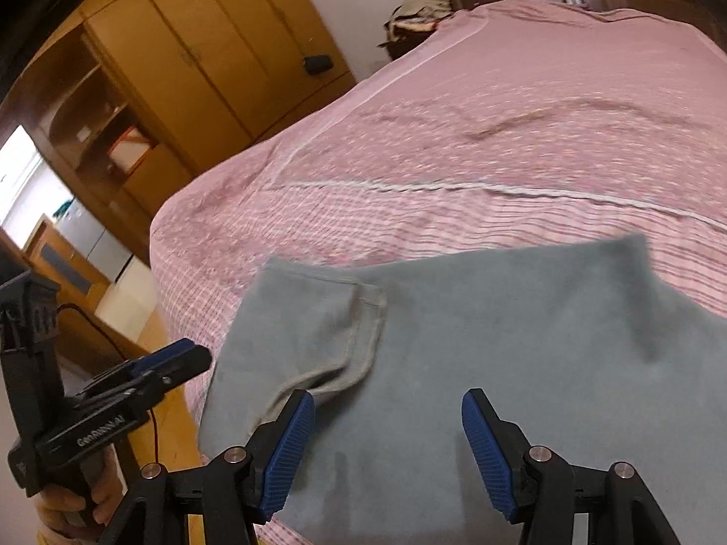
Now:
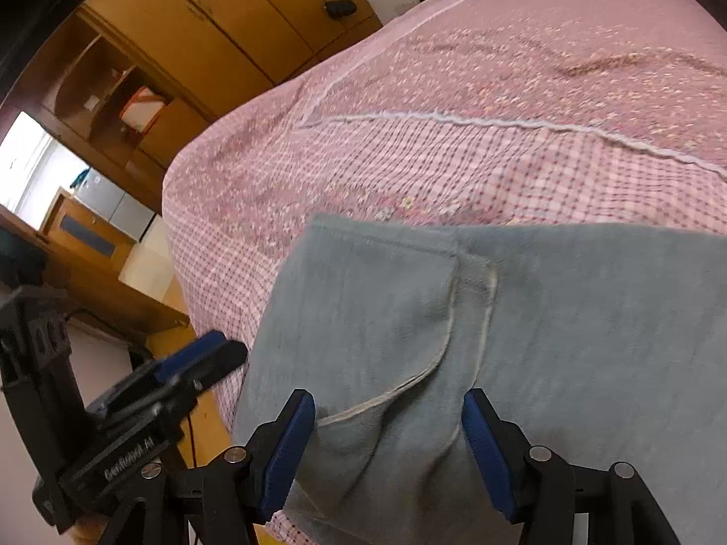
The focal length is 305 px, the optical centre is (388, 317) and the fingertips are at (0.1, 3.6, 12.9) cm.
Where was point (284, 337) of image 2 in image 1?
[244, 357]
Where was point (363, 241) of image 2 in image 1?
[299, 278]
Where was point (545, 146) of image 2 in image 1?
[436, 204]
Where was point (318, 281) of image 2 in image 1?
[269, 311]
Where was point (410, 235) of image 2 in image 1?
[329, 272]
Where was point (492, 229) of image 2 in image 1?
[383, 265]
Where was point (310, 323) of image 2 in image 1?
[263, 345]
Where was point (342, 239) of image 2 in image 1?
[286, 277]
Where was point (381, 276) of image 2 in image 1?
[309, 304]
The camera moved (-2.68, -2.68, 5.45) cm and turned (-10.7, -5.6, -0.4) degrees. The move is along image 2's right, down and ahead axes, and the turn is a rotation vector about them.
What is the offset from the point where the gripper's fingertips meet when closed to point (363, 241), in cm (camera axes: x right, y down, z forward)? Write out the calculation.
In image 1: (299, 278)
Lens distortion: too large to triangulate
Depth ≈ 13.3 cm
Right of the camera = (x − centre x) × depth / focal length = (363 − 388) × 13.3 / 305 = -1.1 cm
Down from the camera = (y − centre y) × depth / focal length = (241 − 317) × 13.3 / 305 = -3.3 cm
Offset = (right, down, depth) − fingertips = (-1.1, -3.3, 13.3) − (0.1, 3.6, 12.9) = (-1.2, -6.9, 0.4) cm
Would closing now pinch that exact spot? no
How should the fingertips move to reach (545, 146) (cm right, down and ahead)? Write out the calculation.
In image 1: (436, 204)
Lens distortion: too large to triangulate
Depth ≈ 12.5 cm
Right of the camera ≈ 8.1 cm
Down from the camera ≈ -8.9 cm
Offset = (right, down, depth) − fingertips = (8.1, -8.9, 12.5) − (0.1, 3.6, 12.9) = (8.0, -12.5, -0.4) cm
Would closing now pinch that exact spot? no
